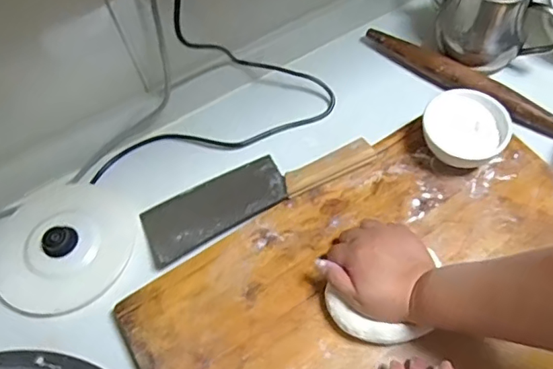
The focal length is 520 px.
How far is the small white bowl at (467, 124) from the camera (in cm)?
61.8
